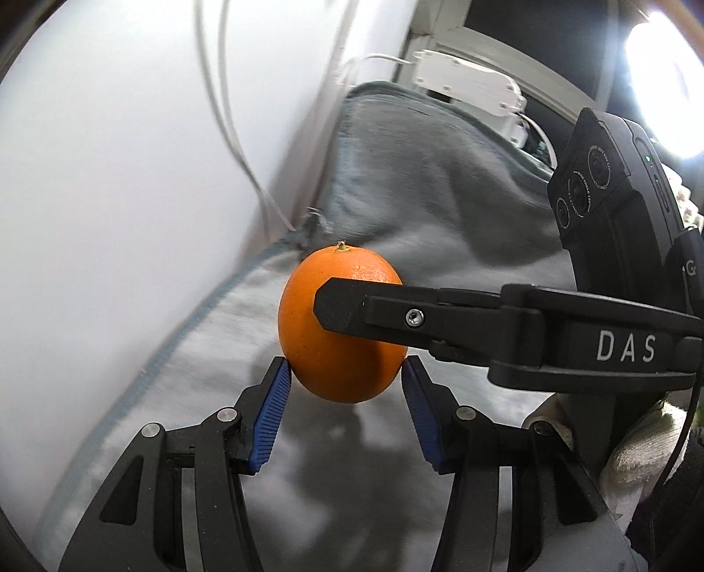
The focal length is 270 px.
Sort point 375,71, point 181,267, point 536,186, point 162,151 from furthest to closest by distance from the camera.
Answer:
point 375,71
point 536,186
point 181,267
point 162,151

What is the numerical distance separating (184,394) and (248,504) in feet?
0.26

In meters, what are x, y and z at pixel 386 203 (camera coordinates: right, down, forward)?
(0.039, -0.088, 0.254)

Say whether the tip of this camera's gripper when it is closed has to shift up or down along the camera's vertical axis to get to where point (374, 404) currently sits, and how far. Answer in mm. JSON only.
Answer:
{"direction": "down", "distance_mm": 41}

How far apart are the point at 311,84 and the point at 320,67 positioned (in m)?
0.02

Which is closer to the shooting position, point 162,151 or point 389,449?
point 162,151

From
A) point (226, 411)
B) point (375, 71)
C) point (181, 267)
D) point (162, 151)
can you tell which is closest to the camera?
point (226, 411)

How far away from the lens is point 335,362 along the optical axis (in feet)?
0.36

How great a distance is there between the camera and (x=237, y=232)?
0.740 feet

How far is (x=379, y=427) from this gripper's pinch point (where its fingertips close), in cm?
6.4

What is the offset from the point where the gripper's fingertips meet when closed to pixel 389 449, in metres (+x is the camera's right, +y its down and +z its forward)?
(0.027, 0.064, 0.017)

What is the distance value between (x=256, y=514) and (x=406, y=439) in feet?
0.34

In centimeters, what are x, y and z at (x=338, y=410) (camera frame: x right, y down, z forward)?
(-0.5, 7.6, 16.3)

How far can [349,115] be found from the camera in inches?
8.88

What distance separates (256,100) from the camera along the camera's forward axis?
15.8 cm

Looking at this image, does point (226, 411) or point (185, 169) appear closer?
point (226, 411)

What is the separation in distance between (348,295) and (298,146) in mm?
235

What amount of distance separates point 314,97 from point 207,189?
168 mm

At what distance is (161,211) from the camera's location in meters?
0.13

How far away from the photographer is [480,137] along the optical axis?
0.21 m

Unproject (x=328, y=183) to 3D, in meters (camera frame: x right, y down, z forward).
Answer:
(-0.016, -0.100, 0.235)

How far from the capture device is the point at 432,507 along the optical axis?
119mm

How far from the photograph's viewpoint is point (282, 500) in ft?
0.35

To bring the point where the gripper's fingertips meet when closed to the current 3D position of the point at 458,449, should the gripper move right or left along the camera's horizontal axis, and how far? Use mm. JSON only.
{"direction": "right", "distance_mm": 33}

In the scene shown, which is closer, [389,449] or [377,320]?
[377,320]

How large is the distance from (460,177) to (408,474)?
26.0cm

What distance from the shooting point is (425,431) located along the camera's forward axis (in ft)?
0.27
